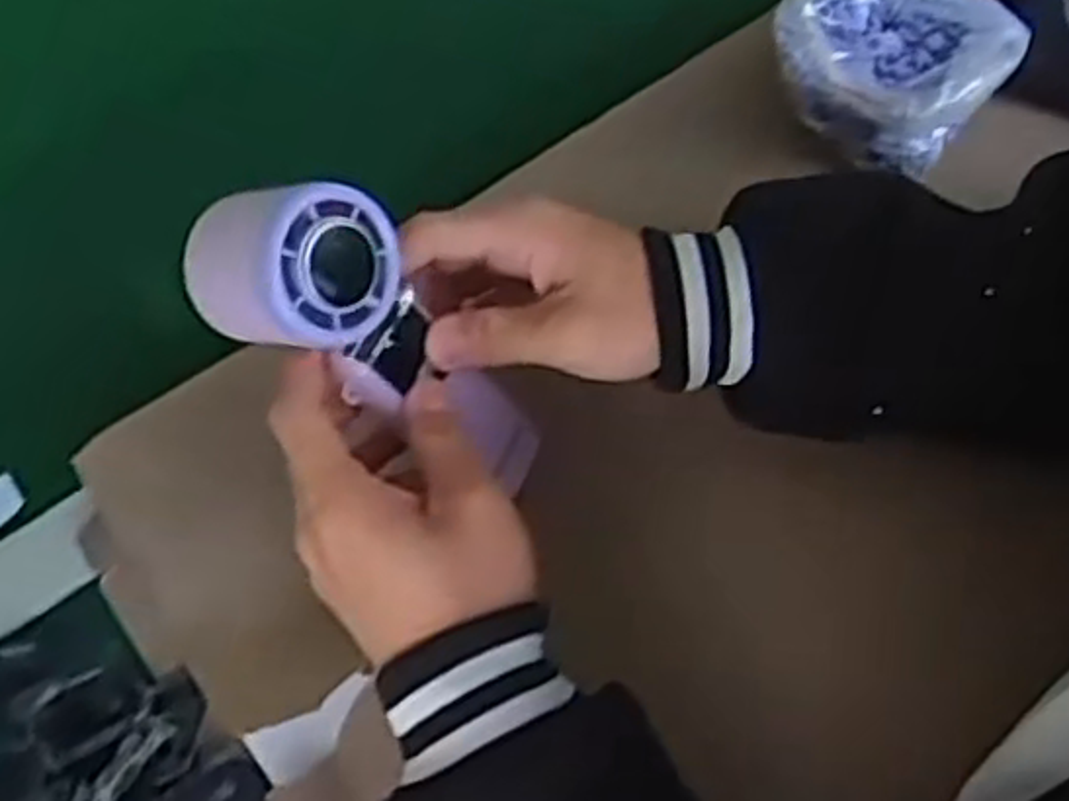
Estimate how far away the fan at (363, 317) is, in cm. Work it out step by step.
Edge pixels: (183, 247), (538, 447)
Real size ≈ 15.8 cm
Size in the image = √((538 − 183)² + (447 − 247)²) = 407 px
Focal length ≈ 1200 px
Depth = focal length × real size / size in the image = 1200 × 15.8 / 407 = 46.6 cm
